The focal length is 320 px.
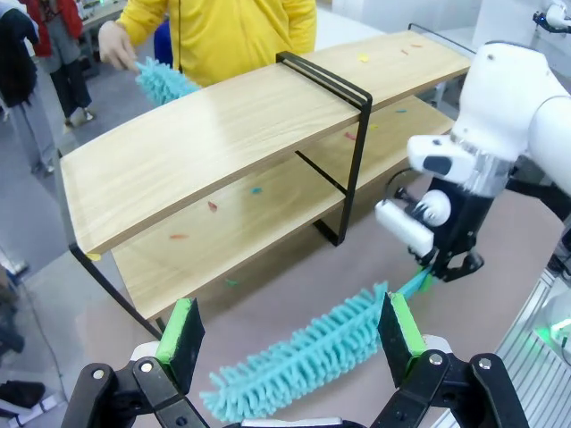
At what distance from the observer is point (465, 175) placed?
311 millimetres

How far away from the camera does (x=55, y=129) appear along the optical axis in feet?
7.406

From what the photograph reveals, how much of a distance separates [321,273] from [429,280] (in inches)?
10.78

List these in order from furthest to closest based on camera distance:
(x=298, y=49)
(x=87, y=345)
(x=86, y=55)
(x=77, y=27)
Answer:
(x=86, y=55) > (x=77, y=27) > (x=298, y=49) > (x=87, y=345)

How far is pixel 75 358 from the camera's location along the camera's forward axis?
1.140 metres

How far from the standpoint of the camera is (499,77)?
253mm

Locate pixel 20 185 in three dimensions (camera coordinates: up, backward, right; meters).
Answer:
(0.223, -1.855, -1.992)

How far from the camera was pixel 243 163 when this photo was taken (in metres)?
0.373

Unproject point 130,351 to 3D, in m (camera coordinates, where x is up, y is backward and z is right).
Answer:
(-0.270, -0.547, -0.306)

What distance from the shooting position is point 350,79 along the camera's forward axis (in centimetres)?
49.6

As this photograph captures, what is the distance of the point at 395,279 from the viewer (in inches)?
25.37

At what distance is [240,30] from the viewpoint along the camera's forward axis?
0.686 metres

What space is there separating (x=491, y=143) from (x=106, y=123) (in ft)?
8.550

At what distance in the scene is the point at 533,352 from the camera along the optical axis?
631mm

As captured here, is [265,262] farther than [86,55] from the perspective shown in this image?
No

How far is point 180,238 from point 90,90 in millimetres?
3002

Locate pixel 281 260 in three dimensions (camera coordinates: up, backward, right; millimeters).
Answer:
(-98, -680, -8)

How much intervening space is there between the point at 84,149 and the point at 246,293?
15.88 inches

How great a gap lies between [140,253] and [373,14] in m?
1.896

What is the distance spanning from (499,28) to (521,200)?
1119mm

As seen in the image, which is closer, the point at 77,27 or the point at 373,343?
the point at 373,343

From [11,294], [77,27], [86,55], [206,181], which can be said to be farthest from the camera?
[86,55]

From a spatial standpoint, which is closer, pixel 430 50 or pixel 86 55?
pixel 430 50
